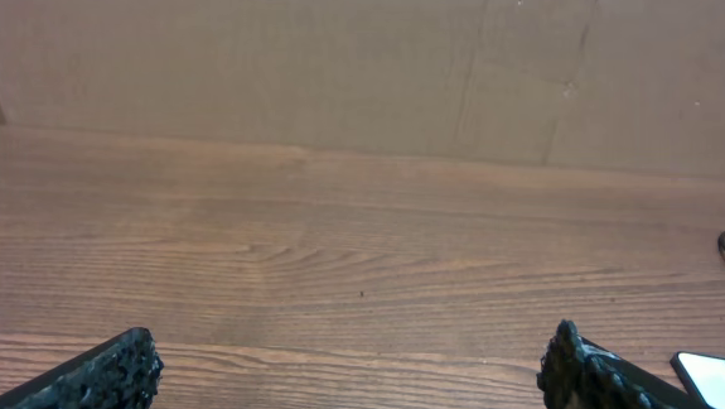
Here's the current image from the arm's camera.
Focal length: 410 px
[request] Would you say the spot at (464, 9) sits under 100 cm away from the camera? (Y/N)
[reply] Y
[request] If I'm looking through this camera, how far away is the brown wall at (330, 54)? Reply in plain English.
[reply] 56.3 cm.
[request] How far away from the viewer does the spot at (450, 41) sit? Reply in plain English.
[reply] The camera is 55.5 cm from the spot at (450, 41).
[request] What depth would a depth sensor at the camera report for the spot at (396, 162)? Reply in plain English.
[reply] About 60.0 cm from the camera.
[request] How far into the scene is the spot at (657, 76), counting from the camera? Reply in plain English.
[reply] Maybe 58.0 cm.
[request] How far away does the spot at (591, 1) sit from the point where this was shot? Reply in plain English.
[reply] 53.4 cm, roughly.
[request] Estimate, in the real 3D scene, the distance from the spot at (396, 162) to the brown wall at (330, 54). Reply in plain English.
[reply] ~17.5 cm
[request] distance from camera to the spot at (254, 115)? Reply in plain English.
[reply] That's 60.3 cm.
